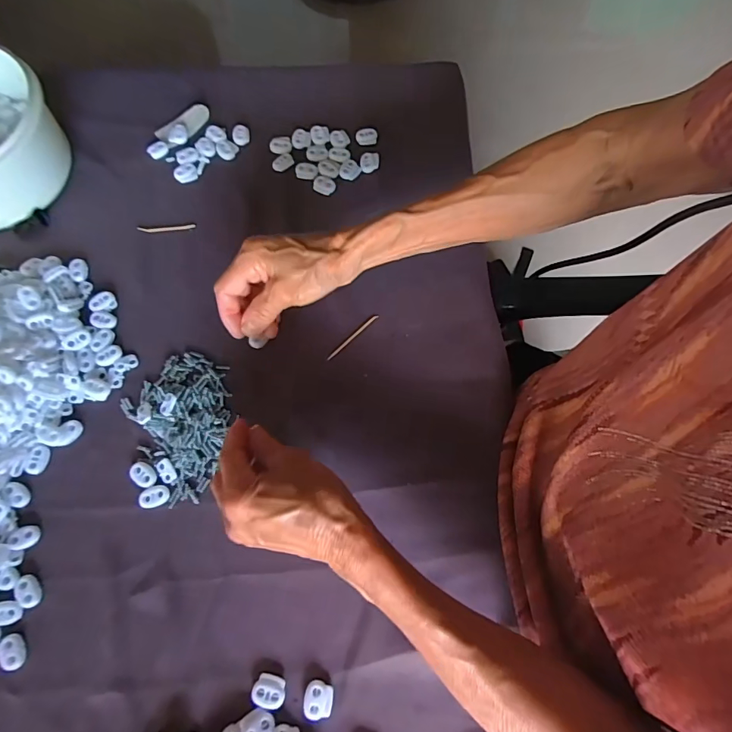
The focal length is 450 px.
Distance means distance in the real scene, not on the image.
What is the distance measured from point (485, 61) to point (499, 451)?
58.35 inches

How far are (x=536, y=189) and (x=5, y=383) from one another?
1.416 ft

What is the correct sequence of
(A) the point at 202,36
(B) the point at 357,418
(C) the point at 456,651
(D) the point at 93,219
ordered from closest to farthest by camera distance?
1. (C) the point at 456,651
2. (B) the point at 357,418
3. (D) the point at 93,219
4. (A) the point at 202,36

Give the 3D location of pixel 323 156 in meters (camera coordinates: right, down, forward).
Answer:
(-0.043, -0.213, 0.459)

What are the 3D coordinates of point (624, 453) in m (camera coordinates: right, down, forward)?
(0.154, 0.052, 0.271)

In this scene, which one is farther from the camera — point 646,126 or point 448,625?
point 646,126

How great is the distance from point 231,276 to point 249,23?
2.19 m

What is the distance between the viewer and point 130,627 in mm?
324

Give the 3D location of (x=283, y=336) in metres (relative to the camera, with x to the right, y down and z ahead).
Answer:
(-0.071, -0.026, 0.392)

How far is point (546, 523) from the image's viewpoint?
0.31 meters

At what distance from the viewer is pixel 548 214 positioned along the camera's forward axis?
349 mm

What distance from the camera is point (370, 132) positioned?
46.8 cm

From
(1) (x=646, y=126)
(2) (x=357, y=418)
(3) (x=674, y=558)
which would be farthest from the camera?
(2) (x=357, y=418)

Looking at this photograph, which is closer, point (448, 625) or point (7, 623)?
point (448, 625)

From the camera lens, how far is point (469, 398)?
38.8 centimetres

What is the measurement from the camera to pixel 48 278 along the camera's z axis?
401 mm

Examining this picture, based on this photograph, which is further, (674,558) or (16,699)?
(16,699)

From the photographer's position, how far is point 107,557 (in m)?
0.34

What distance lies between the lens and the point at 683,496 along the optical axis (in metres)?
0.22

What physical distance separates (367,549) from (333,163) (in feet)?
1.20

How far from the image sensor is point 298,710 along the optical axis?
311 mm

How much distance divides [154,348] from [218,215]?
0.484 feet

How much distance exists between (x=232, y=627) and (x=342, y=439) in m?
0.16
